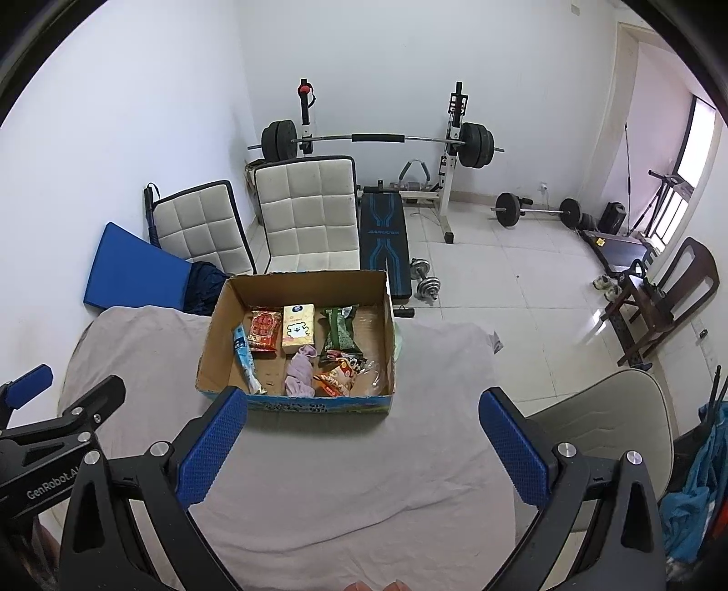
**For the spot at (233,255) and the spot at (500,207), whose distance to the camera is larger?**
the spot at (500,207)

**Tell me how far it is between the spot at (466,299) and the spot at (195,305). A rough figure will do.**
roughly 123 centimetres

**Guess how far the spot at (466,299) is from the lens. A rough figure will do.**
roughly 139 centimetres

